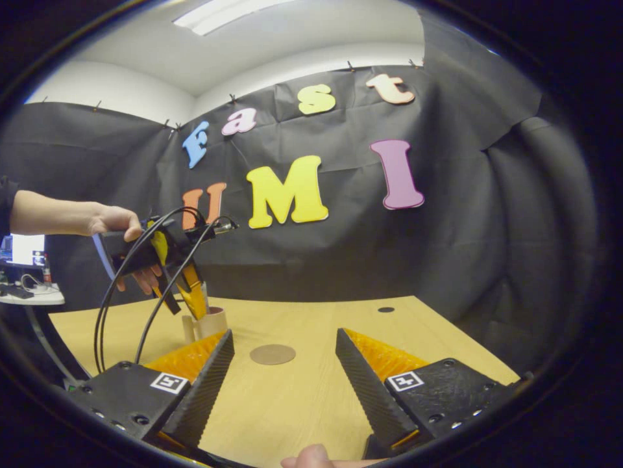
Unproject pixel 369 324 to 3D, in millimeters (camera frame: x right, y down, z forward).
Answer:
(159, 265, 481)

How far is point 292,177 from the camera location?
2.727ft

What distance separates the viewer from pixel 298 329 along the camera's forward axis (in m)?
0.492

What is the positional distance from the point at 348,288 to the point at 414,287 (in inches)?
9.75

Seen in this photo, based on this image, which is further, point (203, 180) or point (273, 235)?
point (203, 180)

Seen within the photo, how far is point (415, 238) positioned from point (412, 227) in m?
0.047

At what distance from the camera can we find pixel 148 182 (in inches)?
42.70

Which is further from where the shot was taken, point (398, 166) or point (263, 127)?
point (263, 127)

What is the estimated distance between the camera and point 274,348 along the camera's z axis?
38.0 cm

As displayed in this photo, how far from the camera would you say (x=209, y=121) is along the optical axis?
1.092 meters

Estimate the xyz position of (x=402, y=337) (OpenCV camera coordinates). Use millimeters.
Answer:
(212, 253, 376)

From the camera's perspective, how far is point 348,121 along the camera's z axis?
31.55 inches

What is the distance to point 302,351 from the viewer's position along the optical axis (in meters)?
0.364

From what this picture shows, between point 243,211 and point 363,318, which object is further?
point 243,211

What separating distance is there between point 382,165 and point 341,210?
9.98 inches

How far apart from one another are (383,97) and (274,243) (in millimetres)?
942

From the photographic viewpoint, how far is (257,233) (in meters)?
0.833
